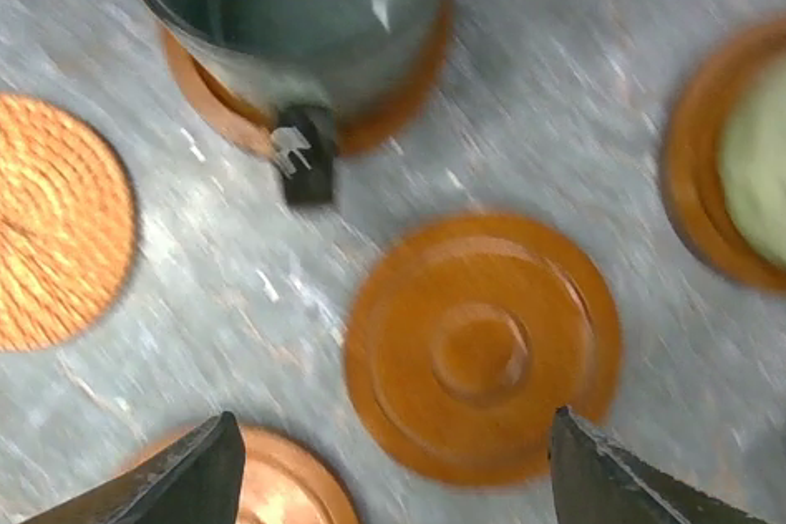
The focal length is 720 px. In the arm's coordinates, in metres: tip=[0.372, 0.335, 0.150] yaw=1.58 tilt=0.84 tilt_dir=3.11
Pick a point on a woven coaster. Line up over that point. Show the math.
Woven coaster: pixel (4, 196)
Where the gripper would land: (382, 374)
Offset right in the image ≈ -0.144 m
Offset up in the image ≈ 0.068 m
Image right, in the arm's axes = (cos(yaw), sin(yaw)) = (cos(1.58), sin(1.58)) = (-0.009, 1.000)
Image up, in the arm's axes = (-sin(yaw), cos(yaw)) = (-1.000, -0.009)
Move = offset right × image right + offset up × image up = -0.144 × (-0.009, 1.000) + 0.068 × (-1.000, -0.009) = (-0.067, -0.145) m
New position = tip + move = (0.372, 0.335) + (-0.067, -0.145) = (0.305, 0.190) m
Length of the move = √((-0.067)² + (-0.145)²) = 0.160 m
Lined up already (within 0.02 m)? 0.160 ≥ 0.02, so no
